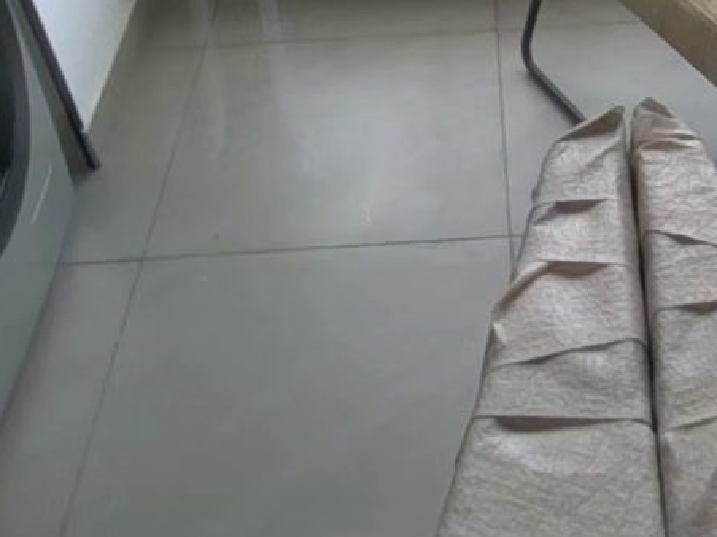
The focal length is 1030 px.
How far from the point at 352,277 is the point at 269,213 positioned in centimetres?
17.3

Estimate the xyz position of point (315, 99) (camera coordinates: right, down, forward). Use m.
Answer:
(-0.064, -0.263, 1.604)

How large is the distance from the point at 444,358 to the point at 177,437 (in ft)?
1.064

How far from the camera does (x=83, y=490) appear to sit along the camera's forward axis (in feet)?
4.115

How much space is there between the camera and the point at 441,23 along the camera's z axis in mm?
1665

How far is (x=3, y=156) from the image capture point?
1.277 metres

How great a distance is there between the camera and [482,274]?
4.418 feet

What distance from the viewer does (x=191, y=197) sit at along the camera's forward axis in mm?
1515

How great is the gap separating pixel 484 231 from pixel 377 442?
33.6cm

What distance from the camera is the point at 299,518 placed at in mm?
1174

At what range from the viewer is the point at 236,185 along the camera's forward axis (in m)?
1.520

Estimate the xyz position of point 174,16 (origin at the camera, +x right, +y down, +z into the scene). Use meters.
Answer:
(-0.305, -0.426, 1.774)

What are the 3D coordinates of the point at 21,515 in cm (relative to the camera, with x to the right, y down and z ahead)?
(-36.8, 27.3, 124.9)

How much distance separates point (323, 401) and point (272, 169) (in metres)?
0.408

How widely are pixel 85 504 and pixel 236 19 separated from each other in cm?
85.3

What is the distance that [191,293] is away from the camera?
55.39 inches

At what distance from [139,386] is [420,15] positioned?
29.98 inches

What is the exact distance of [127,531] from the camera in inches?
47.64
